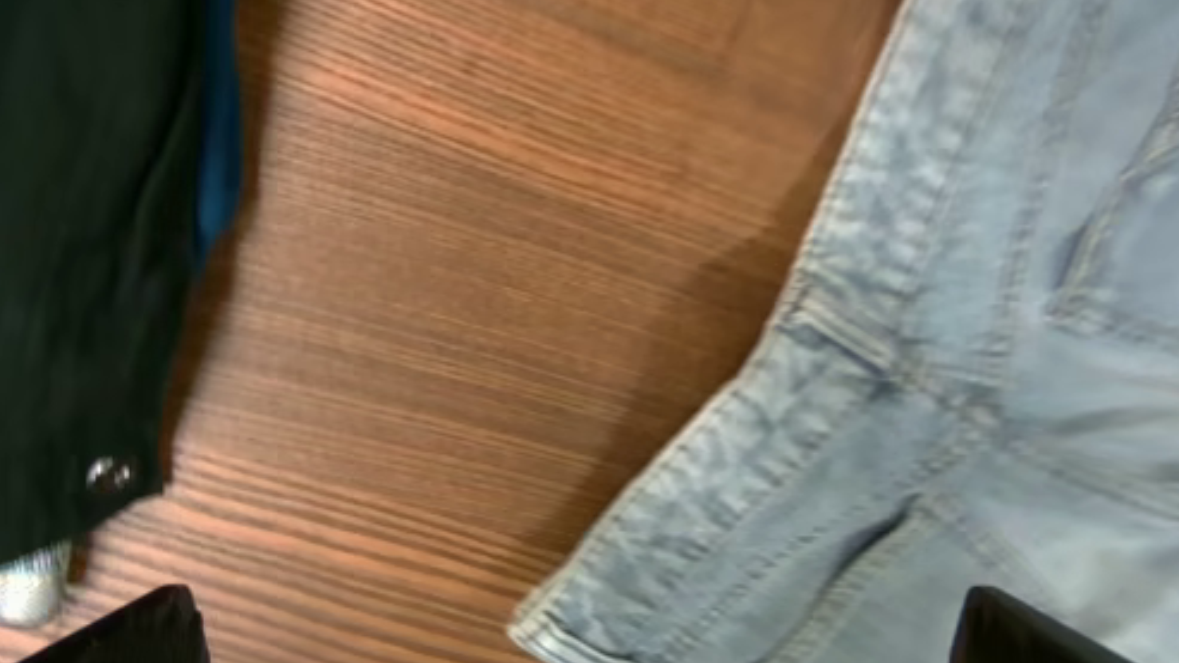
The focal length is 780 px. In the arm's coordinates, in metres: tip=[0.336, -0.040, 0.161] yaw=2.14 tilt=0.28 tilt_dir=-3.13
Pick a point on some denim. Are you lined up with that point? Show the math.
Denim: pixel (1027, 412)
Spot straight below the gripper: (506, 339)
Gap right in the picture ≈ 0.201 m
Gap up in the picture ≈ -0.034 m
Picture right, in the arm's axes = (cos(yaw), sin(yaw)) = (cos(2.14), sin(2.14)) = (-0.539, 0.842)
Picture up, in the arm's axes = (-sin(yaw), cos(yaw)) = (-0.842, -0.539)
Move = gap right × picture right + gap up × picture up = 0.201 × (-0.539, 0.842) + (-0.034) × (-0.842, -0.539) = (-0.080, 0.188) m
New position = tip + move = (0.336, -0.040) + (-0.080, 0.188) = (0.256, 0.148) m
Length of the move = √((-0.080)² + 0.188²) = 0.204 m
Lined up (within 0.02 m)? 0.204 ≥ 0.02, so no
